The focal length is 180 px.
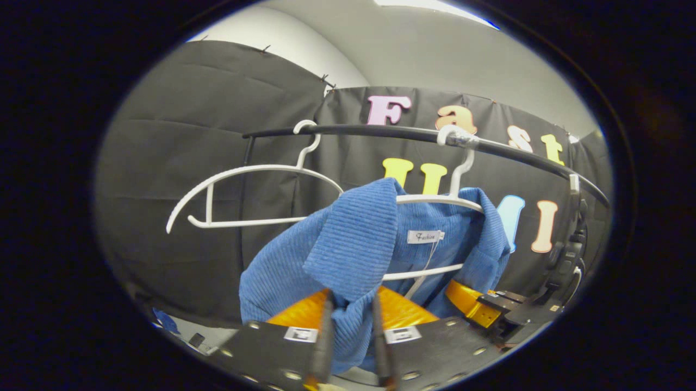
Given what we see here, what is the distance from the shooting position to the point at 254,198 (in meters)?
0.844

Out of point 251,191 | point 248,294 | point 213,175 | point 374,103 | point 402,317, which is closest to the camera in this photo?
point 402,317

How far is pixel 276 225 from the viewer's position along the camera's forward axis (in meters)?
0.962

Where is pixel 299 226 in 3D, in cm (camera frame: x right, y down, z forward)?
(-3.9, 2.6, 13.2)

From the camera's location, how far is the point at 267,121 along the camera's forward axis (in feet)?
2.712

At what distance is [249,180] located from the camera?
0.813m

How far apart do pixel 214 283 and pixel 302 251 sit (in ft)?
3.351

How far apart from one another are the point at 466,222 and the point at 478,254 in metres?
0.047

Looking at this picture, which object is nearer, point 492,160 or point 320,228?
point 320,228

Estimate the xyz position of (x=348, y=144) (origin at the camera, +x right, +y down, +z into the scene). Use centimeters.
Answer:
(-0.1, -37.0, 100.2)

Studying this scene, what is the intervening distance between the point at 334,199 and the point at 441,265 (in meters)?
0.804

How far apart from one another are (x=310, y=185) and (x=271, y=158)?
0.295 meters

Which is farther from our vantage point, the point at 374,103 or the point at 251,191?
the point at 374,103

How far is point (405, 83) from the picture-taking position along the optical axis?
2.323 m

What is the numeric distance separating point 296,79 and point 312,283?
129.7 cm

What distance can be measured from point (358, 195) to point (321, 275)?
0.241ft

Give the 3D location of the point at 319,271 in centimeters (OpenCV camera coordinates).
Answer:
(-2.0, 6.0, 11.2)

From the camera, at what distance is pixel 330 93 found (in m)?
1.124

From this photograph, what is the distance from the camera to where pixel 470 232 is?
16.2cm

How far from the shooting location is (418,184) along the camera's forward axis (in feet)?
2.766

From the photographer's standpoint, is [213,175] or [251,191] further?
[251,191]

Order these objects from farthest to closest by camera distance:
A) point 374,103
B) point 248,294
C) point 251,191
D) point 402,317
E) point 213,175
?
1. point 374,103
2. point 251,191
3. point 213,175
4. point 248,294
5. point 402,317

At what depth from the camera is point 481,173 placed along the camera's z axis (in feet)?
2.261
